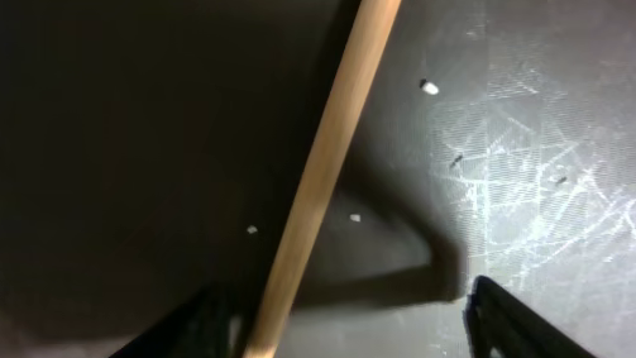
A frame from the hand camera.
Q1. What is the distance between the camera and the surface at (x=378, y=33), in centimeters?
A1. ~8.0 cm

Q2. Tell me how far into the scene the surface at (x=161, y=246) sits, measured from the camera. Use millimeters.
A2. ~96 mm

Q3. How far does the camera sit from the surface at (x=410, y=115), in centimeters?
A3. ~8.7 cm

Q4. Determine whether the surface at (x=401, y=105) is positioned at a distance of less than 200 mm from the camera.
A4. yes

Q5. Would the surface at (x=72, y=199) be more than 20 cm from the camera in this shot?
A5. no

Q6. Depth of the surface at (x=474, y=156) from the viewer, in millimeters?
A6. ~90 mm

